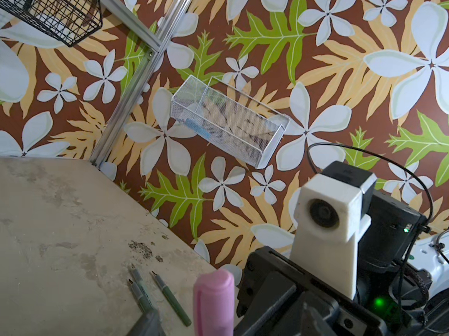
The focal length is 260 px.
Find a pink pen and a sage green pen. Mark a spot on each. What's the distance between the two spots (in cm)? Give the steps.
Pink pen: pixel (214, 285), depth ≈ 9.7 cm
Sage green pen: pixel (173, 301), depth ≈ 48.1 cm
Difference in the image plane ≈ 20.2 cm
Depth difference = 48.1 − 9.7 = 38.4 cm
Distance = √(difference in the image plane² + depth difference²) = √(20.2² + 38.4²) = 43.4 cm
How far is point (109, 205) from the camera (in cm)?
64.0
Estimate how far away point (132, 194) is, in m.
0.836
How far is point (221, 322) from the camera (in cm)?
10.3
